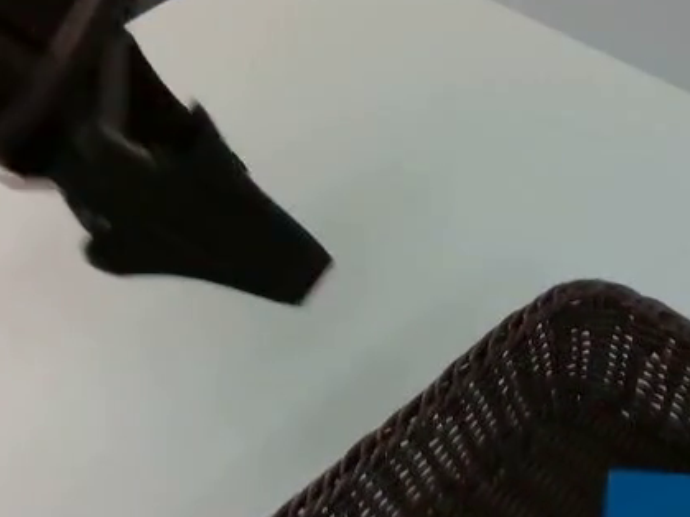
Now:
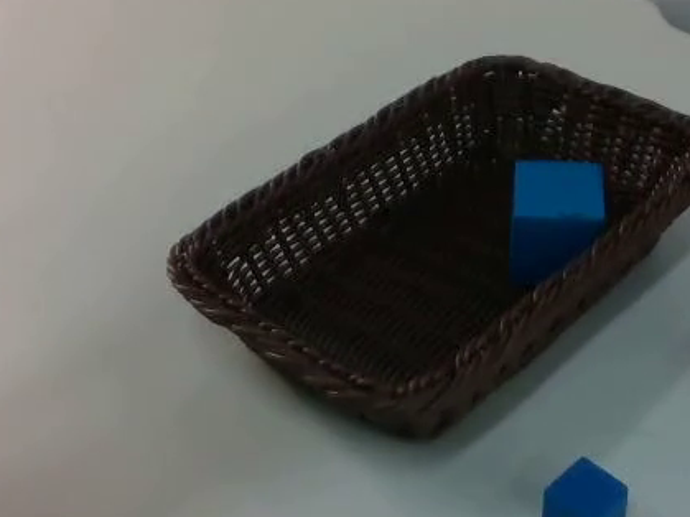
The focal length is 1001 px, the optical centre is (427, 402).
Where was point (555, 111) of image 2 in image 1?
[656, 355]
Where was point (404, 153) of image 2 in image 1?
[470, 419]
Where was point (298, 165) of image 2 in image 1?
[343, 462]
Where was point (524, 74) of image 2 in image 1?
[618, 312]
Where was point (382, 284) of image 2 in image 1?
out of view
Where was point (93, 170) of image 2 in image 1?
[106, 384]
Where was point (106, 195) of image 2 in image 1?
[120, 424]
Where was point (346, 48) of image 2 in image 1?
[403, 198]
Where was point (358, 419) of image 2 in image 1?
out of view
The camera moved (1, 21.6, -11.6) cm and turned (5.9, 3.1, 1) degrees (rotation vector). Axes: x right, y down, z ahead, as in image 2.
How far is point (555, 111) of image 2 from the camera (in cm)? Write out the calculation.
Match in image 1: (656, 355)
Lens distortion: small
Without the rotation = (656, 355) rotated by (-5.9, -3.1, -1) degrees = (600, 455)
Disparity in y = 455 - 111 = 344 px
Pixels from centre = 455 - 402 = 53 px
Depth = (focal length * move down - pixels from centre * move ahead) / disparity = (1001 * 21.6 - 53 * (-11.6)) / 344 = (21621.6 - (-614.8)) / 344 = 22236.4 / 344 = 64.6 cm
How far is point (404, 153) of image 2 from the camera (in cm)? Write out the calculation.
Match in image 1: (470, 419)
Lens distortion: small
Without the rotation = (470, 419) rotated by (-5.9, -3.1, -1) degrees = (417, 522)
Disparity in y = 522 - 153 = 369 px
Pixels from centre = 522 - 402 = 120 px
Depth = (focal length * move down - pixels from centre * move ahead) / disparity = (1001 * 21.6 - 120 * (-11.6)) / 369 = (21621.6 - (-1392)) / 369 = 23013.6 / 369 = 62.4 cm
